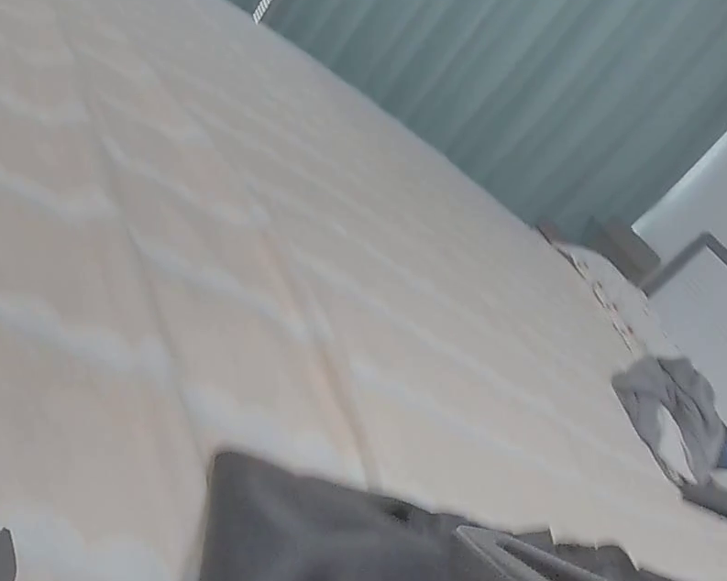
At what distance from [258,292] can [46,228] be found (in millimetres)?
119

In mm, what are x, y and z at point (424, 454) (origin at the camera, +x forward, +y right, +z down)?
(272, 37, 93)

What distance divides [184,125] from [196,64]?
0.210 metres

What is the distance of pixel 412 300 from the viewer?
41.9 cm

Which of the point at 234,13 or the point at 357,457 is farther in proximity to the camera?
the point at 234,13

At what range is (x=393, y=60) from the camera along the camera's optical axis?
5.018 ft

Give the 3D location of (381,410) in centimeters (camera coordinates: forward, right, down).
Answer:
(27.1, 1.2, 6.8)

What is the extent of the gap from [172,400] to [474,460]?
0.701ft

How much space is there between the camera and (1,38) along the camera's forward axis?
0.831 feet

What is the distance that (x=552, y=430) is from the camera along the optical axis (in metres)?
0.451

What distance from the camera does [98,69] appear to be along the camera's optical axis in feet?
1.049

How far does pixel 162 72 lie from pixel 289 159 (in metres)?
0.151

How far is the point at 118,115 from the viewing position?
0.956 ft

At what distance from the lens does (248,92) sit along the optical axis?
550mm

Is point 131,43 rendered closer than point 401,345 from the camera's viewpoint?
No

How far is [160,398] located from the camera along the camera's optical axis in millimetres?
164

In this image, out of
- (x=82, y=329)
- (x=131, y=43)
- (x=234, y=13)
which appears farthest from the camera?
(x=234, y=13)

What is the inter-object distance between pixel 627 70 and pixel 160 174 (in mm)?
1865

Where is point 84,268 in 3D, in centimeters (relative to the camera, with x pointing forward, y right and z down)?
(17.8, -11.7, -1.1)

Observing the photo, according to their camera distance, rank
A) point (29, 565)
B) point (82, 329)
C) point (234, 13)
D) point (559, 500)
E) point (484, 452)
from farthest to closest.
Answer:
point (234, 13), point (559, 500), point (484, 452), point (82, 329), point (29, 565)

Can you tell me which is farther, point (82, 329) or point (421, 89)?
point (421, 89)

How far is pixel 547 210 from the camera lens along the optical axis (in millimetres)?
1937

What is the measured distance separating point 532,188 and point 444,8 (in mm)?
755
